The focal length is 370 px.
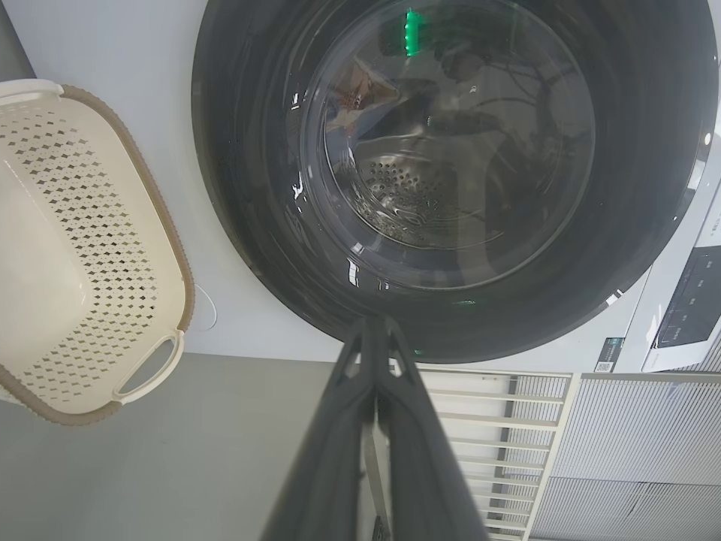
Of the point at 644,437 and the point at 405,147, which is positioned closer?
the point at 405,147

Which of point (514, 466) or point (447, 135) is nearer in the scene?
point (447, 135)

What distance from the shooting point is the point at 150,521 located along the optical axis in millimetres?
556

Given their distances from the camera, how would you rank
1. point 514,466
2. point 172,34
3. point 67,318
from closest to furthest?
1. point 172,34
2. point 67,318
3. point 514,466

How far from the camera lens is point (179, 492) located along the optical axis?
0.62 meters

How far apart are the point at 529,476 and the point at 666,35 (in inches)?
26.65

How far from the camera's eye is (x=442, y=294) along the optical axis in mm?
418

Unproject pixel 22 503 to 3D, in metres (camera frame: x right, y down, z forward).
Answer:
(-0.345, 0.238, 0.385)

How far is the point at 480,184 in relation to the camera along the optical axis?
366 mm

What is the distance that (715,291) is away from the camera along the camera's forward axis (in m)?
0.36

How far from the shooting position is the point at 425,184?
38.2 cm

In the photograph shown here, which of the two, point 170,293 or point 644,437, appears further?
point 644,437

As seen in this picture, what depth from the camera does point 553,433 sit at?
1.948 feet

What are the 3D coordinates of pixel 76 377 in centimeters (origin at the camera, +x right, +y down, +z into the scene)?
(-29.0, 11.0, 39.2)

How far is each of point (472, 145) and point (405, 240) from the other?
12.7 cm

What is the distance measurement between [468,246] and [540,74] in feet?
0.58

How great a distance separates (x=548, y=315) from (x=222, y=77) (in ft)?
1.26

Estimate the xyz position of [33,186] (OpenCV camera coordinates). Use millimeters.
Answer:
(-337, -87, 390)

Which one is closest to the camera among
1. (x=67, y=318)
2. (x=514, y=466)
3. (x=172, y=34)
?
(x=172, y=34)

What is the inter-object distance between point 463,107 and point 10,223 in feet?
1.51

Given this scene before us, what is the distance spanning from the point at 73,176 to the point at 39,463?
30.7cm

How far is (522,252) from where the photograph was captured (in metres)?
0.38

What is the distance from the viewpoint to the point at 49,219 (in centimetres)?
41.4
